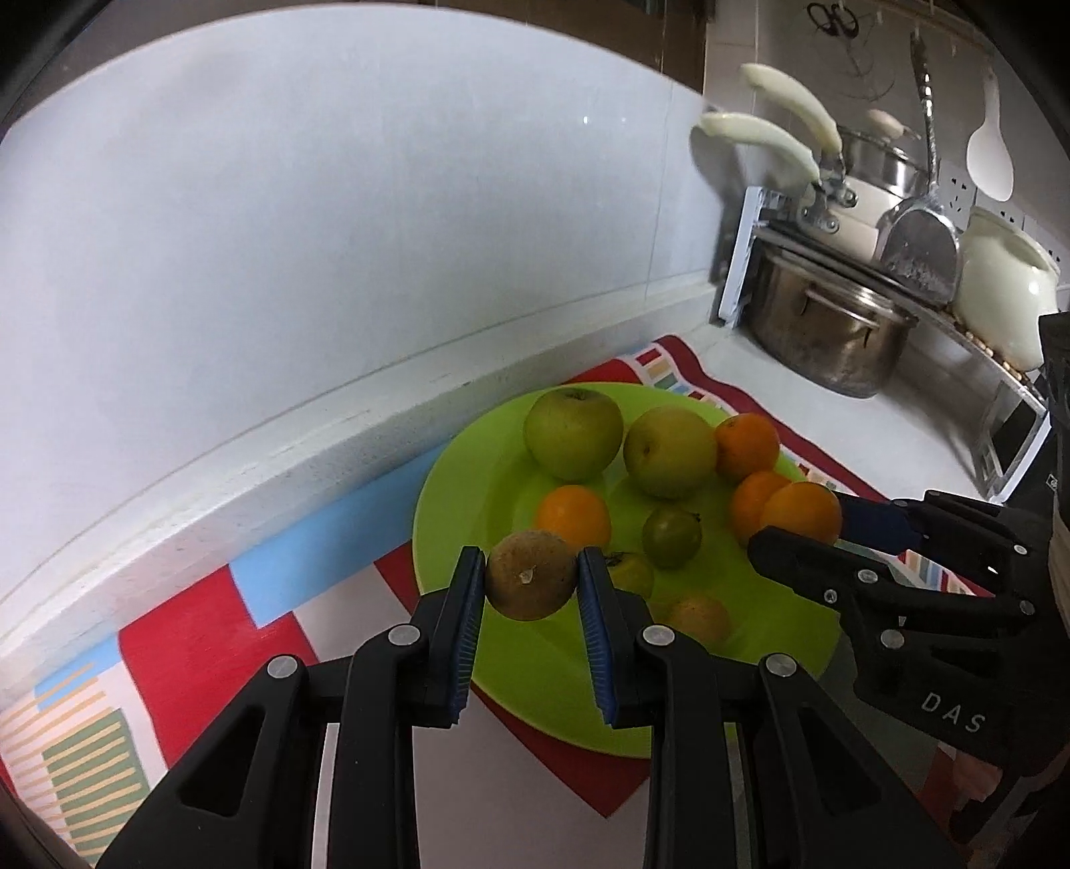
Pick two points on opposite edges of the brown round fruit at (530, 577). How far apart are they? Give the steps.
Real size ~ 2.6 cm
Edges: (530, 530), (530, 620)
Size in the image = 620 - 530 = 90 px
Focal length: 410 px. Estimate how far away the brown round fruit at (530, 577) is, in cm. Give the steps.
Distance = focal length * real size / size in the image = 410 * 2.6 / 90 = 11.8 cm
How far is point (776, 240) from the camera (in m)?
0.308
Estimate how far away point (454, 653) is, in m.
0.075
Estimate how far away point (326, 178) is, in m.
0.123
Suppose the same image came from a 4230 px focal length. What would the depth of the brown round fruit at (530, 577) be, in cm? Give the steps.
Distance = focal length * real size / size in the image = 4230 * 2.6 / 90 = 122.2 cm
